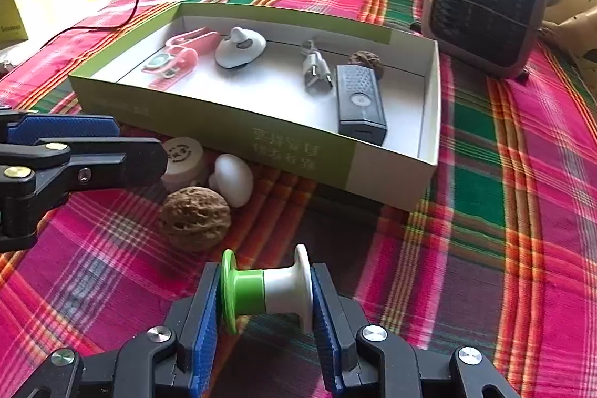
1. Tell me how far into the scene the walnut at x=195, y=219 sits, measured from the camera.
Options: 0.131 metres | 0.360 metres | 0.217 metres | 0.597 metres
0.131 metres
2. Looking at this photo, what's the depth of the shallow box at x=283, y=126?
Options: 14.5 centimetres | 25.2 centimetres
14.5 centimetres
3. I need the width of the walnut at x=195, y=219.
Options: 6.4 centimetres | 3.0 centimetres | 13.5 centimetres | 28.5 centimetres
3.0 centimetres
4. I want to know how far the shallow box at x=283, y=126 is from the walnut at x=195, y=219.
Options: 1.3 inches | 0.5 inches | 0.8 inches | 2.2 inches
2.2 inches
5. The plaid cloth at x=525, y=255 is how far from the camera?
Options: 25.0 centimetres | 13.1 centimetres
13.1 centimetres
